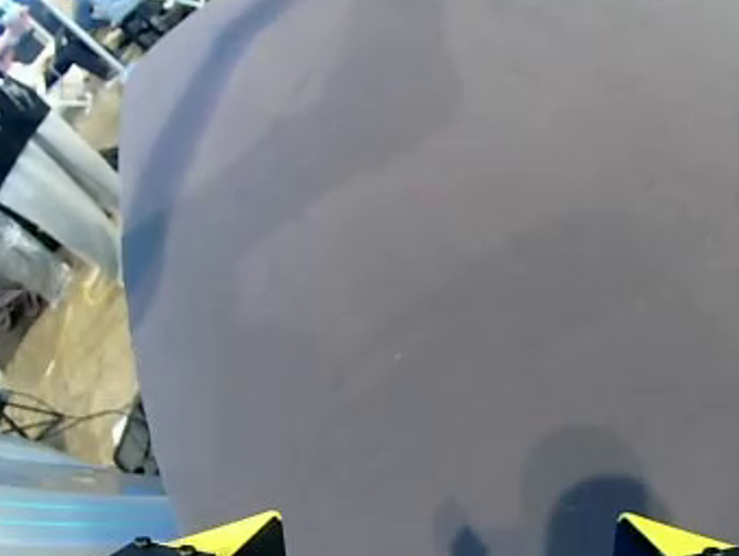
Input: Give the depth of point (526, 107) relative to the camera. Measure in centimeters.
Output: Around 34 centimeters.
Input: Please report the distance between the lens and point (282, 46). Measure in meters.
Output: Around 0.54 meters.
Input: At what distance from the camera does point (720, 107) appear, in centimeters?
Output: Around 27 centimeters.
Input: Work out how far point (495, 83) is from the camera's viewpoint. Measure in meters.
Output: Around 0.36 meters.
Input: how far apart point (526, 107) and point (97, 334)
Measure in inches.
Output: Around 80 inches.
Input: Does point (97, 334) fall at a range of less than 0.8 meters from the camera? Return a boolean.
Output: False
